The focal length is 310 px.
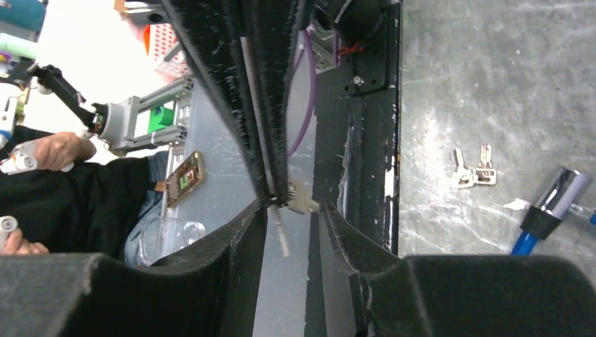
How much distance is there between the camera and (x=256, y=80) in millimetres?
95

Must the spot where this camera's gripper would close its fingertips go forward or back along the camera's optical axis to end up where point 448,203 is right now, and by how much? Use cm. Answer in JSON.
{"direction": "forward", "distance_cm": 16.3}

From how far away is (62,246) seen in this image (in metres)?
0.797

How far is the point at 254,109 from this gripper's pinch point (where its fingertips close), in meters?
0.062

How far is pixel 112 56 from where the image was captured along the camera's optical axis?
2.052 meters

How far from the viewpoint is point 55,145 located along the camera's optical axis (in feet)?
2.784

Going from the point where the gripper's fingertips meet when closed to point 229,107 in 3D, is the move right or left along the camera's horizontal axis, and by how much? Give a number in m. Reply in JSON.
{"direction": "left", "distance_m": 0.018}

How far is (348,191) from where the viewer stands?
390 mm

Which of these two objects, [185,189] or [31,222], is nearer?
[185,189]

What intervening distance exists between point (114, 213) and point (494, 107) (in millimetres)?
950

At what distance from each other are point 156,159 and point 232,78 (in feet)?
3.288

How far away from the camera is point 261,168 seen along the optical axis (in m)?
0.112

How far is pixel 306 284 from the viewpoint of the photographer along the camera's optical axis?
40.5cm

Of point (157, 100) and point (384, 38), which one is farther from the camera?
point (157, 100)

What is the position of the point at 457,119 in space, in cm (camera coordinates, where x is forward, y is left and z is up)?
(32.0, -16.2, 5.0)

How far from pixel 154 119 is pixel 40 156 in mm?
323

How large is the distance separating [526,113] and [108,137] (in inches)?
37.86

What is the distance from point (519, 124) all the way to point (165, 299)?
0.330m

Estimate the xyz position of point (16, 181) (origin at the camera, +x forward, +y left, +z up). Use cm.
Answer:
(79.6, 75.7, -3.8)

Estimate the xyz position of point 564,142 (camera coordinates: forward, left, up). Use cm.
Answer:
(26.0, -22.4, 2.1)

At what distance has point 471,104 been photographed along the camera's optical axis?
31.3 centimetres

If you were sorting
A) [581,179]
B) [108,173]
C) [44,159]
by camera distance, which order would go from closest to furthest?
1. [581,179]
2. [44,159]
3. [108,173]

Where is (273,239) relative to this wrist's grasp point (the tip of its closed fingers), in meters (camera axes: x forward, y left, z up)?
(0.314, 0.039, -0.092)

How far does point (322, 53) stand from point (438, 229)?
0.292 meters

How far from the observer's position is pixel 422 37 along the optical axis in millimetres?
362

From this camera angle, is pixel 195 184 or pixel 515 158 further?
pixel 195 184

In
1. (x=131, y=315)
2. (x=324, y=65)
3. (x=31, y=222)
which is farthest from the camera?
(x=31, y=222)
